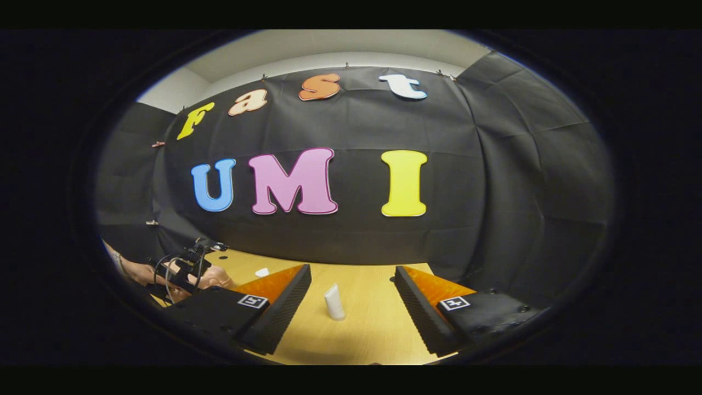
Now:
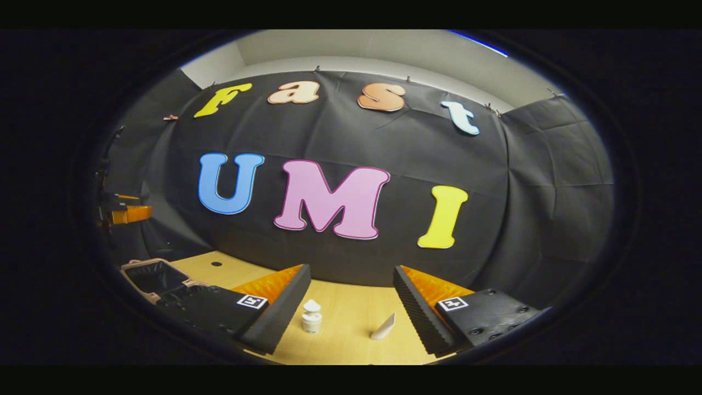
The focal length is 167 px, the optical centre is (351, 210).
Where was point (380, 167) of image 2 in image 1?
[324, 145]
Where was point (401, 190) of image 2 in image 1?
[349, 162]
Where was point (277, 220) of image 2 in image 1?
[254, 208]
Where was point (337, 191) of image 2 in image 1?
[292, 174]
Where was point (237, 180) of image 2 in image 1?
[220, 182]
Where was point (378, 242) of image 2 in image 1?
[342, 215]
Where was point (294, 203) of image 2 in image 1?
[263, 190]
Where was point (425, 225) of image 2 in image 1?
[385, 193]
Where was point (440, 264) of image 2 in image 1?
[421, 234]
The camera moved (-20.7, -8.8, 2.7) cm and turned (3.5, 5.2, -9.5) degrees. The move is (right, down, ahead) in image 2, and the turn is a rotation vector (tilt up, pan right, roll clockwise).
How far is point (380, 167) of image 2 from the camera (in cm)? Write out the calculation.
Same point in image 1: (324, 145)
Lens distortion: too large to triangulate
Depth by eye: about 55.1 cm
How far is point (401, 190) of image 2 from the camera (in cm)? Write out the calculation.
Same point in image 1: (349, 162)
Lens distortion: too large to triangulate
Depth by eye: about 56.3 cm
